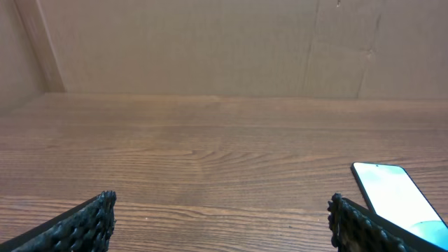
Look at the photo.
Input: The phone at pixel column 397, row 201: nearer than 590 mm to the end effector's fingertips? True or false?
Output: true
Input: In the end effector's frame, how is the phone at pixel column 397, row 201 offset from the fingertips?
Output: 225 mm to the right, 145 mm down, 150 mm forward
